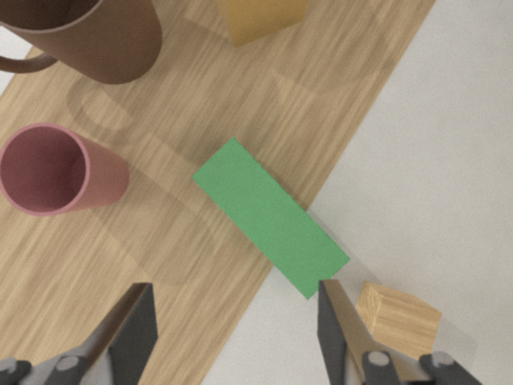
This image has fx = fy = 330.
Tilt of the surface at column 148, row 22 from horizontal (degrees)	86°
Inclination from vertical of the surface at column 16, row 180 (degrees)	3°
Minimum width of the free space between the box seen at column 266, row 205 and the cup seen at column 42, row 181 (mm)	54mm
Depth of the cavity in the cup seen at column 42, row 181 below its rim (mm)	66mm
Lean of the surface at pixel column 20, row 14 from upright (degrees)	3°
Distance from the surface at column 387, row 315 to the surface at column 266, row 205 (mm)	111mm
